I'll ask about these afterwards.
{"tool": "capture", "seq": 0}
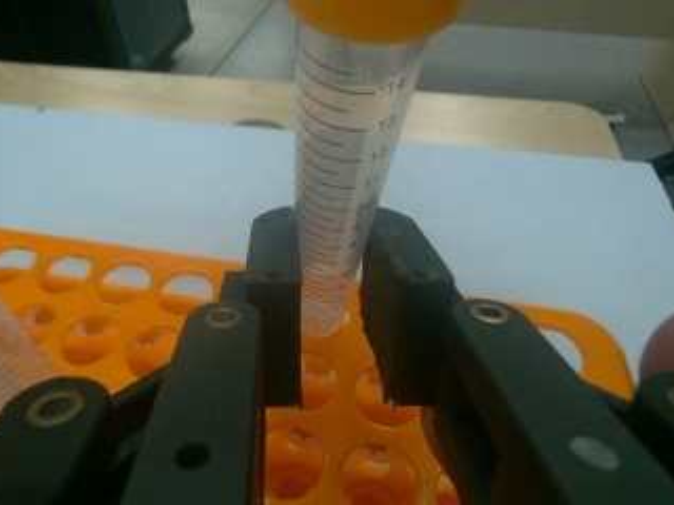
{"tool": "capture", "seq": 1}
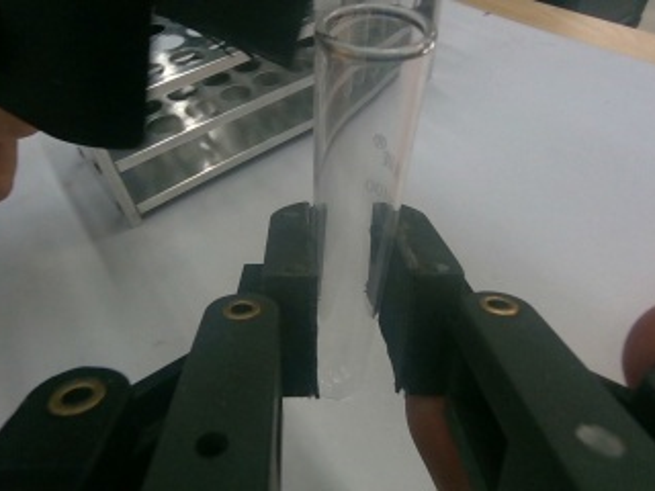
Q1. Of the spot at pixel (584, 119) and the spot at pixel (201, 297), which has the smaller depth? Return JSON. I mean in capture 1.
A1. {"value": "spot at pixel (201, 297)"}

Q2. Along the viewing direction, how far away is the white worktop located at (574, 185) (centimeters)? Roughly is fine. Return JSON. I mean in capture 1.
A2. {"value_cm": 25}

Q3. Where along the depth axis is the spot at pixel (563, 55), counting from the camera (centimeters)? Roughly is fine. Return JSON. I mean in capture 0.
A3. {"value_cm": 192}

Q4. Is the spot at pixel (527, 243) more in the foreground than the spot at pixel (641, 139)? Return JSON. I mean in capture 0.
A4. {"value": true}

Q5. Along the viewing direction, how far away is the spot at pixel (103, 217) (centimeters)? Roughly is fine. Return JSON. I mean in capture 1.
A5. {"value_cm": 26}

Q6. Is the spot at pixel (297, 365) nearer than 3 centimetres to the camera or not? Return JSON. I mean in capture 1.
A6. {"value": false}

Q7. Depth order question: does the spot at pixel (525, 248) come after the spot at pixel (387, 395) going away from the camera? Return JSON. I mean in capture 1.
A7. {"value": true}

